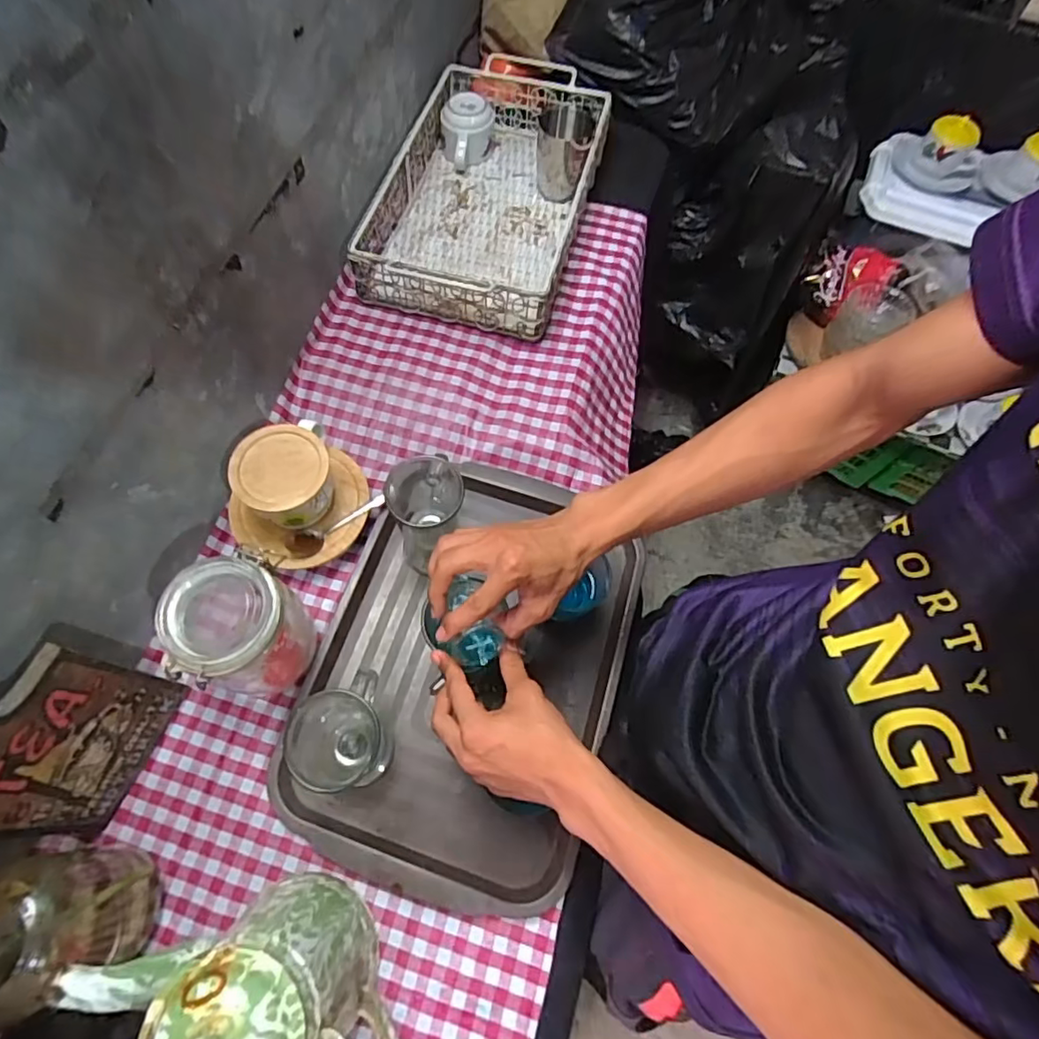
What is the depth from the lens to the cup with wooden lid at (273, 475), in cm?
61.3
